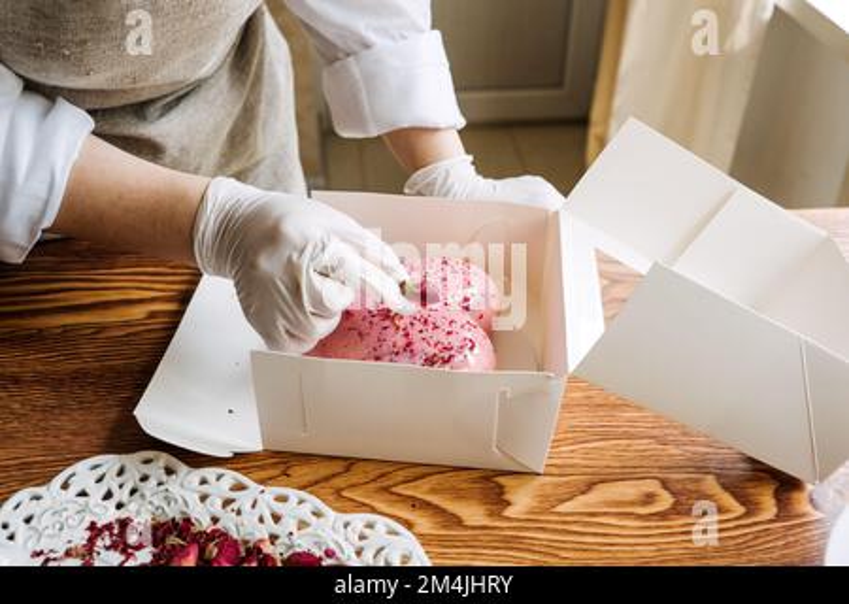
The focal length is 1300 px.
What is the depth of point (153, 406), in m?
0.968
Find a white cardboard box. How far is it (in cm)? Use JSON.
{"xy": [374, 397], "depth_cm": 90.9}
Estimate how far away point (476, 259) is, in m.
1.096
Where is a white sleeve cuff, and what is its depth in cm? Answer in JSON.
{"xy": [393, 89], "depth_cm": 120.1}
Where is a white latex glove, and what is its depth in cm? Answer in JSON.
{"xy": [291, 261], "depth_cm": 96.6}
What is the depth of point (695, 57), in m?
1.791
